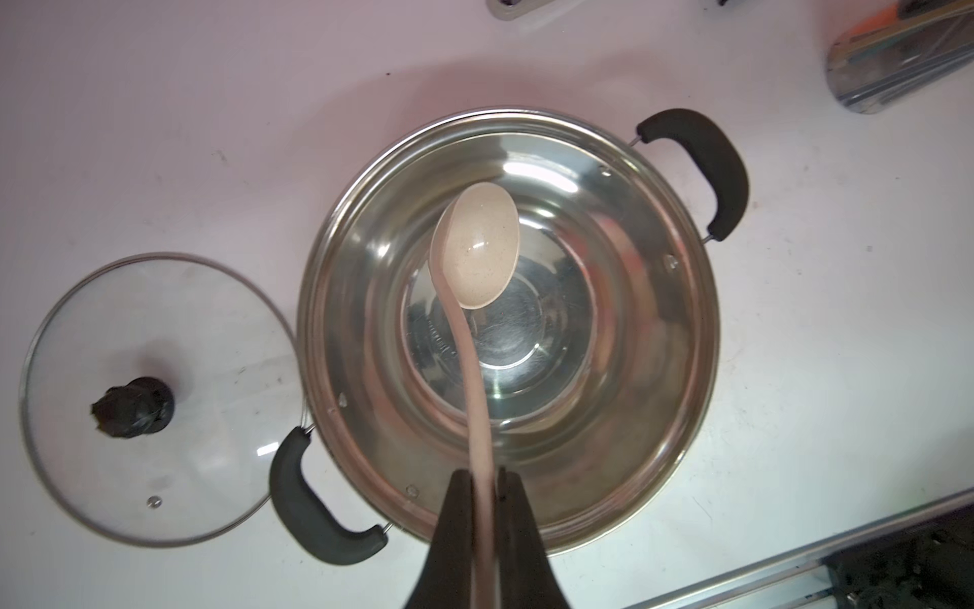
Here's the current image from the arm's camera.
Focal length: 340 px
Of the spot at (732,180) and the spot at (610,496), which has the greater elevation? The spot at (732,180)
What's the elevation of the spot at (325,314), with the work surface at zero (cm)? 10.3 cm
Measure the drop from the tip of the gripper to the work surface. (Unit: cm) 23.0 cm
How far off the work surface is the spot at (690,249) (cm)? 10.8 cm
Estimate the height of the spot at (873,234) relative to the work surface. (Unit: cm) 0.0 cm
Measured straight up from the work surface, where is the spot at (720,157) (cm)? 11.9 cm
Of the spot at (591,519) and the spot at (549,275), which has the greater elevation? The spot at (591,519)
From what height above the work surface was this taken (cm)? 32.5 cm
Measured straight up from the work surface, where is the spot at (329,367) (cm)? 10.2 cm
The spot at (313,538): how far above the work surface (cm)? 12.2 cm
